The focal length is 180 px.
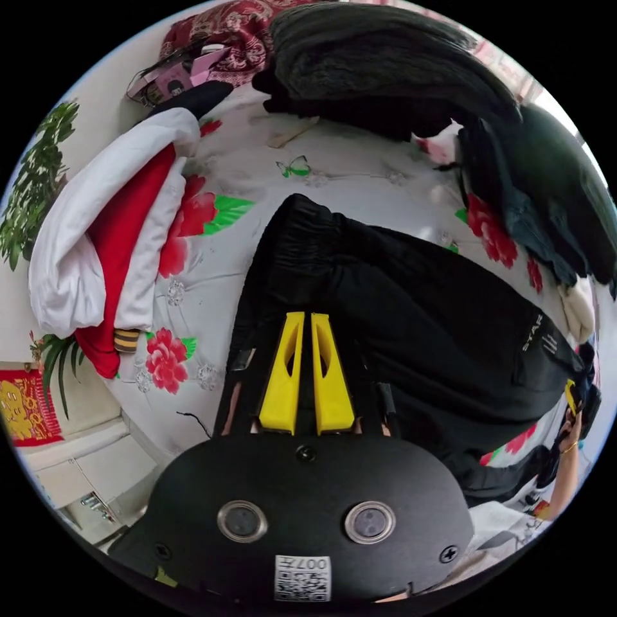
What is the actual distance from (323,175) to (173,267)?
247 millimetres

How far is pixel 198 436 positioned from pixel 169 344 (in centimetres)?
12.8

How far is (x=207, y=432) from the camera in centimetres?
17.6

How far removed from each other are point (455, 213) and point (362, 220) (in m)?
0.170

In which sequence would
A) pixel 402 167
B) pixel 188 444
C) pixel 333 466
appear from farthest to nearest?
pixel 402 167
pixel 188 444
pixel 333 466

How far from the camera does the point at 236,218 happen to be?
0.206 m

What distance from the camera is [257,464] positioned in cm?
4.1

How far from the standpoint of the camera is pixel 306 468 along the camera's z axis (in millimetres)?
41

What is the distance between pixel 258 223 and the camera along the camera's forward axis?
204 millimetres

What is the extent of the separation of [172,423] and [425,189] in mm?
508

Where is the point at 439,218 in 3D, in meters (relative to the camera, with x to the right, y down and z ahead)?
(0.189, -0.138, 0.204)

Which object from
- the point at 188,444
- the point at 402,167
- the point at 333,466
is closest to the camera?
the point at 333,466

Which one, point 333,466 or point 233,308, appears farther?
point 233,308

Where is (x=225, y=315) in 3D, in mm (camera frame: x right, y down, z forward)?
(-100, 3, 194)

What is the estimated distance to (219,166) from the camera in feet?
0.711

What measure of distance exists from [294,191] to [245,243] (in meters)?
0.098

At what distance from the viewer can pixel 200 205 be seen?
8.23 inches

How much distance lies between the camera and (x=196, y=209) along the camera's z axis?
208 mm

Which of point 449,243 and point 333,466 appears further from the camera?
point 449,243

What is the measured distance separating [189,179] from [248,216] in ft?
0.546

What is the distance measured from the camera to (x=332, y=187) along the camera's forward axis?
8.23 inches

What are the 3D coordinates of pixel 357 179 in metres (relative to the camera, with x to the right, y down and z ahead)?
(0.065, -0.188, 0.211)
